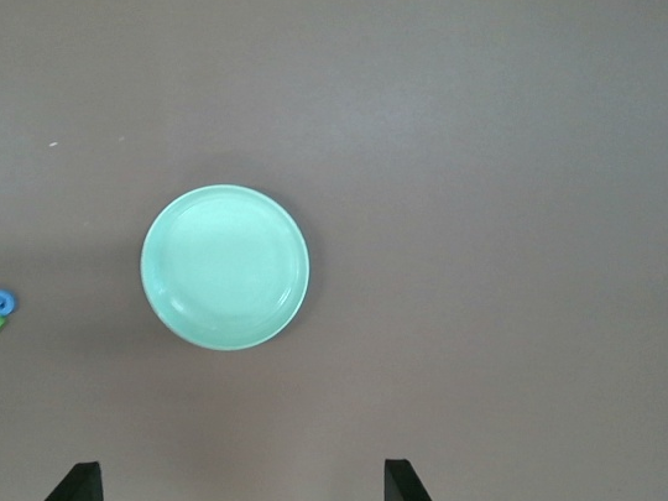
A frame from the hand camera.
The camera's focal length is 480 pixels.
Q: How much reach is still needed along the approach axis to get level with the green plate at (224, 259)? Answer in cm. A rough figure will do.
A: 43
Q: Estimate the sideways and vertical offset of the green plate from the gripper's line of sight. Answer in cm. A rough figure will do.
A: 5 to the left, 5 up
